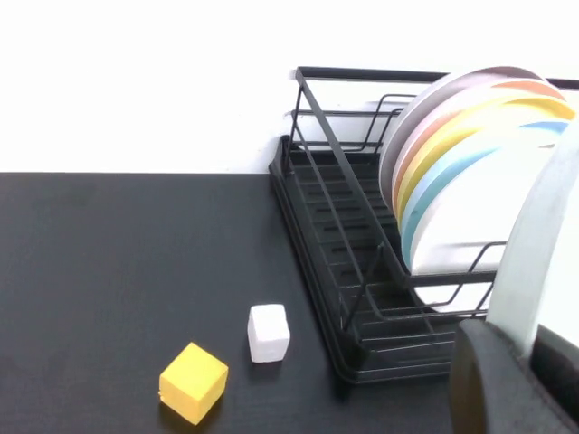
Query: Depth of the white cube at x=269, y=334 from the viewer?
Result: 45.5 cm
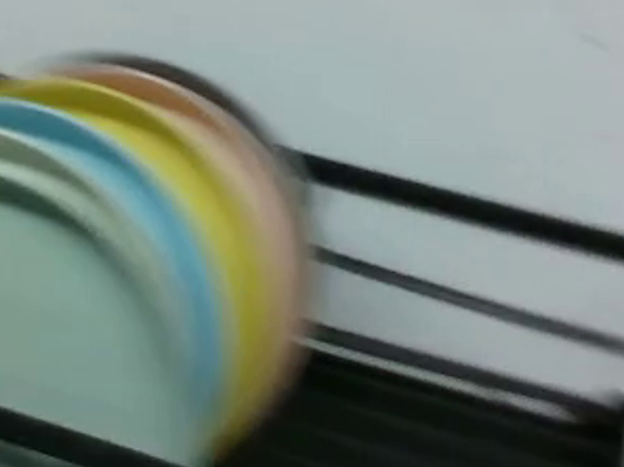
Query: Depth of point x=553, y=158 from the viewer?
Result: 62.8 cm
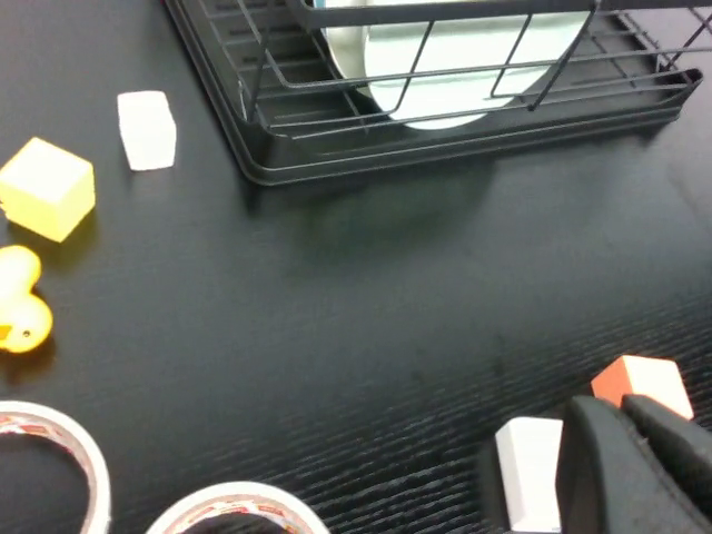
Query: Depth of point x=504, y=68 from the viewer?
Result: 50.7 cm
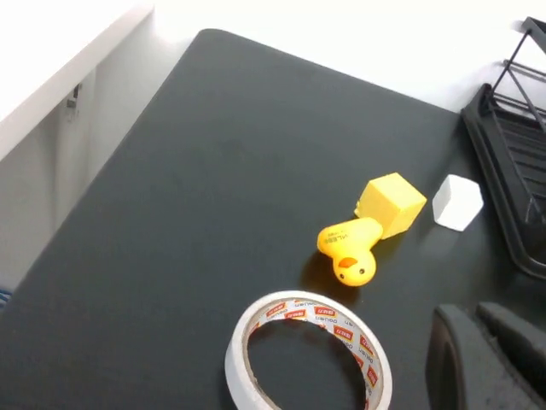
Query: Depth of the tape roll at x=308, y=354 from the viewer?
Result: 32.1 cm
